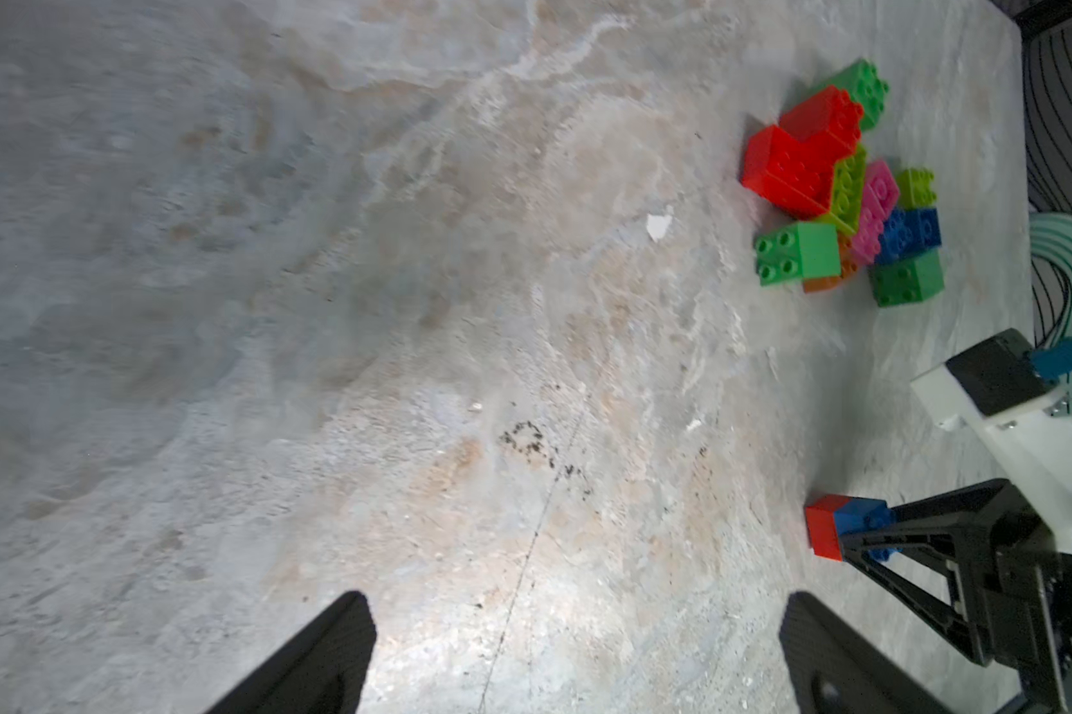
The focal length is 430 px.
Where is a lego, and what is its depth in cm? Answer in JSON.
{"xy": [788, 173], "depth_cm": 27.9}
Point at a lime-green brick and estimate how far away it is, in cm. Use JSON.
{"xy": [797, 253], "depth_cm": 27.0}
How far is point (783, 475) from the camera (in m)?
0.30
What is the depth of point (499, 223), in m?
0.21
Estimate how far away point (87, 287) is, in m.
0.14
